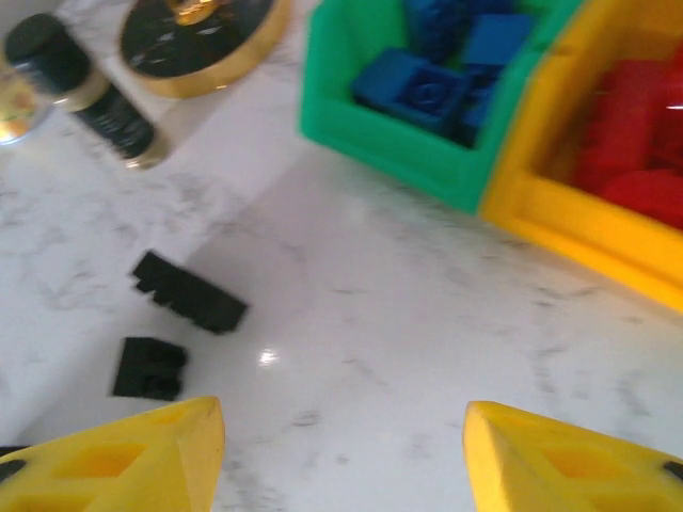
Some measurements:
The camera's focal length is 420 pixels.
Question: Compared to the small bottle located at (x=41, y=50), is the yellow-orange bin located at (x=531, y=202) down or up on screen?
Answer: Down

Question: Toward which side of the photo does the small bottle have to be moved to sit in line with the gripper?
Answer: Right

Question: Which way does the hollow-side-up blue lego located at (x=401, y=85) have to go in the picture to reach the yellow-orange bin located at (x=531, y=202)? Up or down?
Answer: Down

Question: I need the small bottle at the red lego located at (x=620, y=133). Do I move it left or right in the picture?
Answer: Right

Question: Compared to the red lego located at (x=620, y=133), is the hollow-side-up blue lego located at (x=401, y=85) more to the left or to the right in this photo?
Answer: Left

